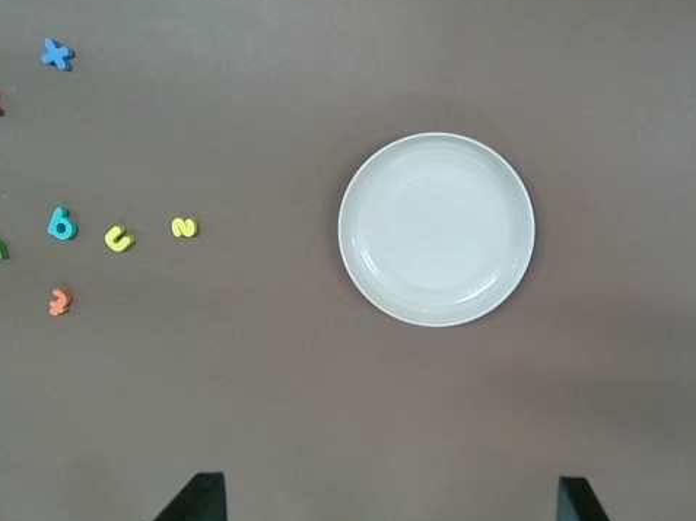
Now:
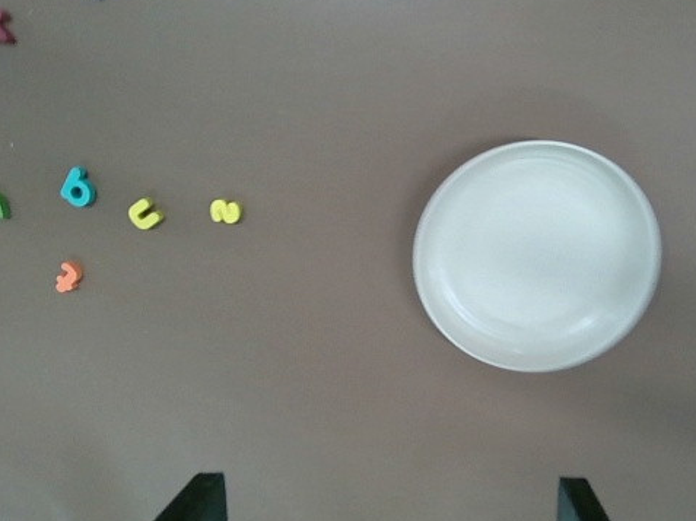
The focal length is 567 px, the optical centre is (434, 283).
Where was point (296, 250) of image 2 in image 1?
[246, 252]
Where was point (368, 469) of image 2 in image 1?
[332, 438]
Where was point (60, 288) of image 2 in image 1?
[53, 312]
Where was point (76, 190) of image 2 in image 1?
[60, 226]
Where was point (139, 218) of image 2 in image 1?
[114, 242]
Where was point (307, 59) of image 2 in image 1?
[234, 96]
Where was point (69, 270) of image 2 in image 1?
[59, 295]
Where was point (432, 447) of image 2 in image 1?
[383, 409]
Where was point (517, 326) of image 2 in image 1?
[434, 291]
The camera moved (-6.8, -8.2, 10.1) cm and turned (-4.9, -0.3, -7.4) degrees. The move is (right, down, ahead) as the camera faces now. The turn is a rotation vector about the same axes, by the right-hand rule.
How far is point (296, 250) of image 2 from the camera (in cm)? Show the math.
Match in image 1: (246, 252)
Lens distortion: small
Corrected for the turn = (246, 252) rotated by (4.9, 0.3, 7.4) degrees = (256, 179)
Disparity in y = 179 - 250 = -71 px
Pixels from centre = 179 - 283 = -104 px
Depth = (focal length · move down - pixels from centre · move ahead) / disparity = (567 · (-8.2) - (-104) · 10.1) / (-71) = (-4649.4 - (-1050.4)) / (-71) = -3599 / (-71) = 50.7 cm
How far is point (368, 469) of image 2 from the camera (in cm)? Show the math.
Match in image 1: (332, 438)
Lens distortion: small
Corrected for the turn = (332, 438) rotated by (4.9, 0.3, 7.4) degrees = (321, 373)
Disparity in y = 373 - 469 = -96 px
Pixels from centre = 373 - 283 = 90 px
Depth = (focal length · move down - pixels from centre · move ahead) / disparity = (567 · (-8.2) - 90 · 10.1) / (-96) = (-4649.4 - 909) / (-96) = -5558.4 / (-96) = 57.9 cm
